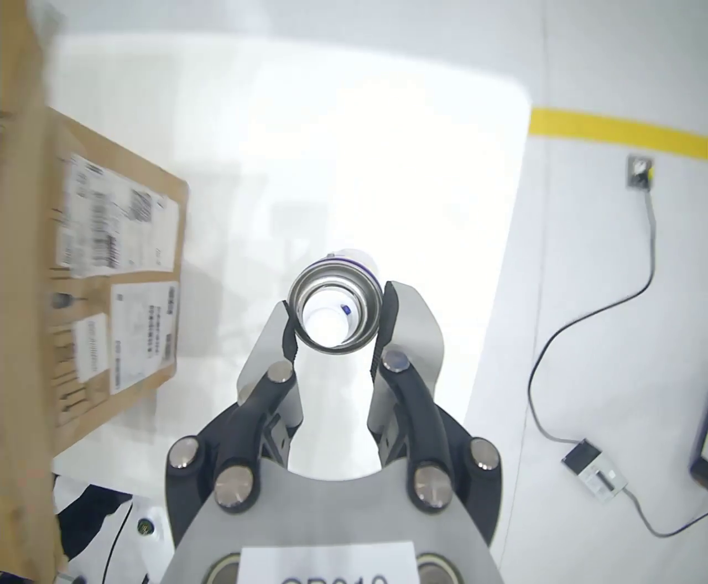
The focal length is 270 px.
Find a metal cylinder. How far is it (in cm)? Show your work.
Position in the image: (340, 288)
Edges: (323, 258), (351, 352)
Span in pixels = √((351 − 323)² + (352 − 258)²) = 98 px
True span ≈ 4.3 cm
Distance from the camera = focal length × true span ÷ span in pixels = 270 × 4.3 ÷ 98 = 11.8 cm
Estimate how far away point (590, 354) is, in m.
0.868
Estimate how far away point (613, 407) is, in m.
0.878
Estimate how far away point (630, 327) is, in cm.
85.8
